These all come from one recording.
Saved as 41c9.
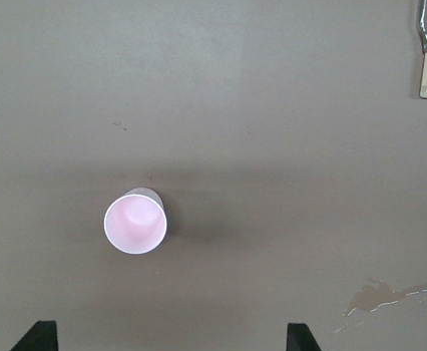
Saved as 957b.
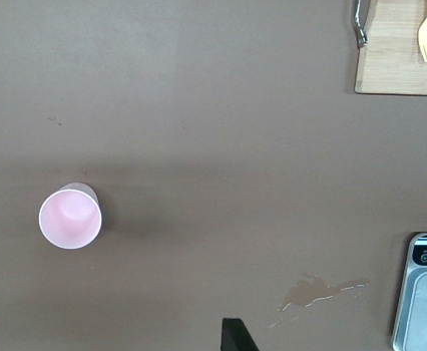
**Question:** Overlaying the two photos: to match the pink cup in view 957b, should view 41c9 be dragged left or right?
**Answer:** left

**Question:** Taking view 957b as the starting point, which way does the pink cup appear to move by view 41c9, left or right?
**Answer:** right

